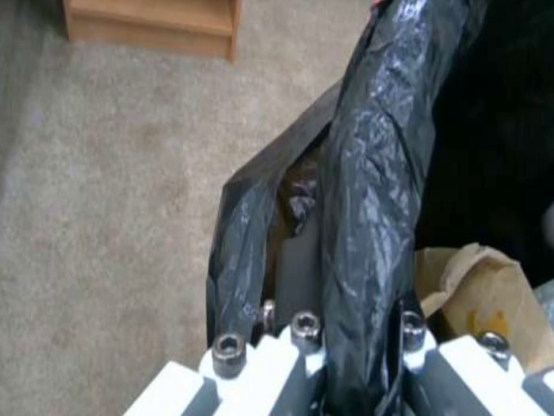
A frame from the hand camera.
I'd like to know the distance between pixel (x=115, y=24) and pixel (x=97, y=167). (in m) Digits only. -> 0.306
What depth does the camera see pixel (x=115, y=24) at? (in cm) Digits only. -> 93.8
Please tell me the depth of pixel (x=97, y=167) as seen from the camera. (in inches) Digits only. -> 30.9
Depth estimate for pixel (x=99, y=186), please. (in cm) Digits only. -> 76.3
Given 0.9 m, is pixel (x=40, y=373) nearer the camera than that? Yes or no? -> Yes
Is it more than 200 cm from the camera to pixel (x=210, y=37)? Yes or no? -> No
